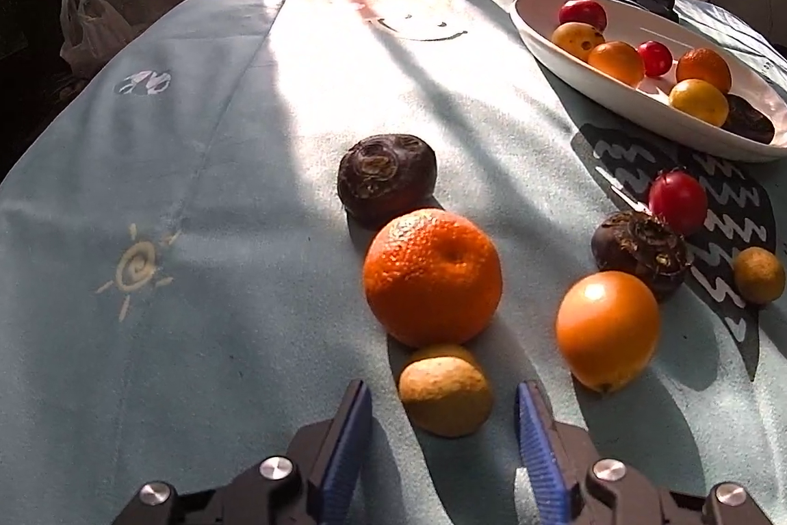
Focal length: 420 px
Q: Consider the small tan fruit located at (445, 390). Is the smooth orange fruit located at (608, 328) to its right or its left in the image? Return JSON.
A: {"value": "right"}
Q: Getting the red fruit located at (678, 202) to the small tan fruit located at (445, 390) means moving it which way on screen, right or left? Return JSON.
A: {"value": "left"}
Q: To get the light blue cloth located at (222, 273) over to the dark brown fruit located at (387, 176), would it have to go right or left in the image? Return JSON.
A: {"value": "right"}
Q: Tell me whether the dark brown fruit located at (387, 176) has to head closer to the camera or farther from the camera to reach the small tan fruit located at (445, 390). Return JSON.
A: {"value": "closer"}
Q: Regarding the picture, is the dark brown fruit located at (387, 176) down or up from the small tan fruit located at (445, 390)? Return JSON.
A: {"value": "up"}
Q: For the dark brown fruit located at (387, 176) to reach the smooth orange fruit located at (608, 328), which vertical direction in the image does it need to move? Return JSON.
A: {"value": "down"}
Q: What depth direction, closer to the camera or farther from it, takes the small tan fruit located at (445, 390) to the red fruit located at (678, 202)? Return JSON.
A: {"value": "farther"}
Q: is the small tan fruit located at (445, 390) narrow enough for a gripper opening of 5cm? Return JSON.
A: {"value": true}
